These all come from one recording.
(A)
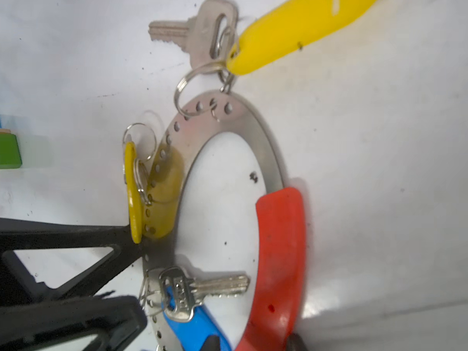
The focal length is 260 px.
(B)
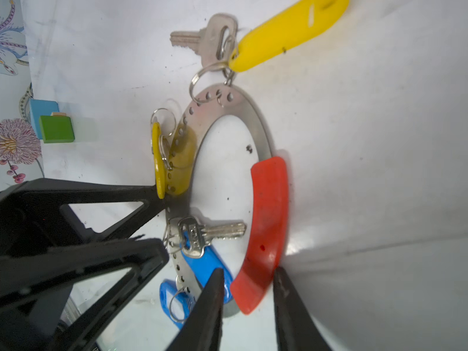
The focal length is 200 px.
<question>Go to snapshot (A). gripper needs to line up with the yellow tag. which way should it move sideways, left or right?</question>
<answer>right</answer>
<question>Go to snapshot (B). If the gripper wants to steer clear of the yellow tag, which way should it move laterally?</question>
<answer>left</answer>
